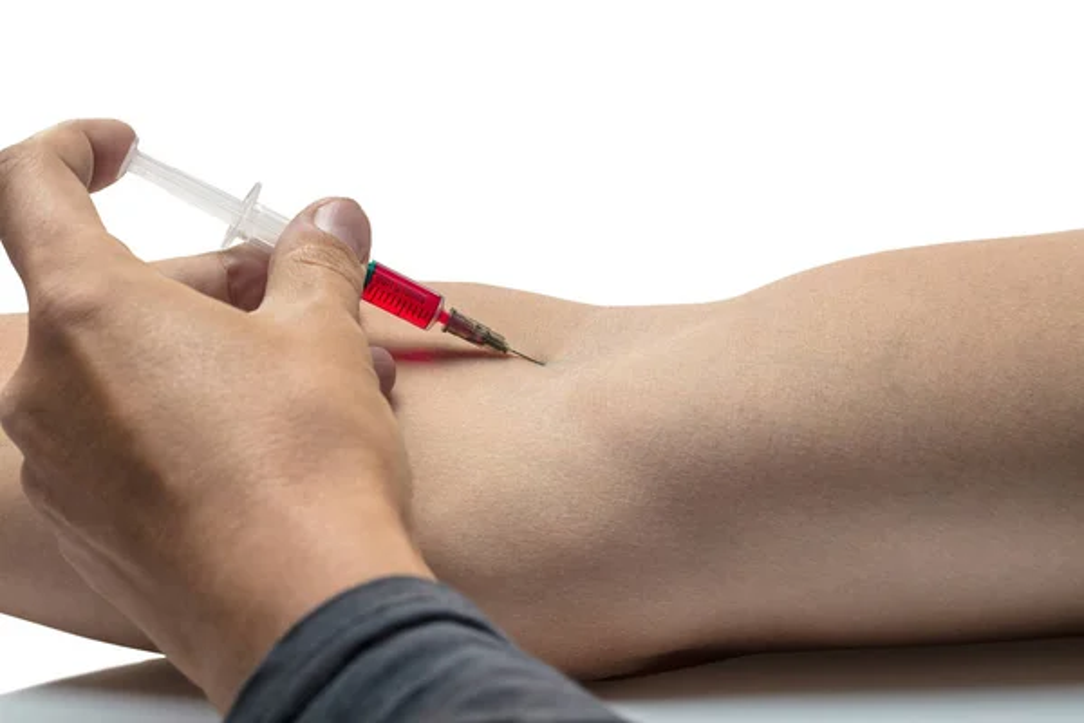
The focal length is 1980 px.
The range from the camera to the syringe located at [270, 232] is 33 cm.
